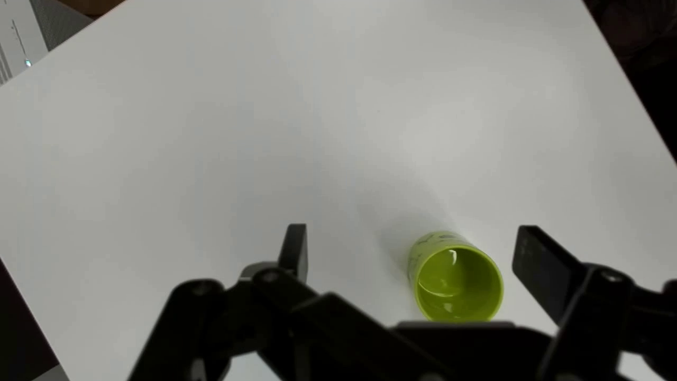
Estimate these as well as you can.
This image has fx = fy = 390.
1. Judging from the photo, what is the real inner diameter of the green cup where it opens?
approximately 8 cm
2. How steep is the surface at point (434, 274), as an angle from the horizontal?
approximately 3°
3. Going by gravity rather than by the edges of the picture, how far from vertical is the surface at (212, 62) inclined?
approximately 90°
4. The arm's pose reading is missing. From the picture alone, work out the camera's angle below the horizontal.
approximately 83°
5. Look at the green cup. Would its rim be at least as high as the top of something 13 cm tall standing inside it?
no
